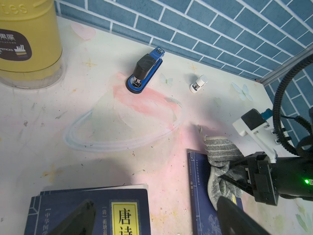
- hand-frame displacement to the blue stapler at [145, 71]: 2 cm left, then 6 cm up, then 22 cm forward
- Fingers up or down in cam image for the yellow pen holder at [15, 41]: up
- remaining stroke from fingertips to the yellow pen holder at [15, 41]: 11 cm
- end effector lateral offset to the yellow pen holder at [15, 41]: 16 cm left
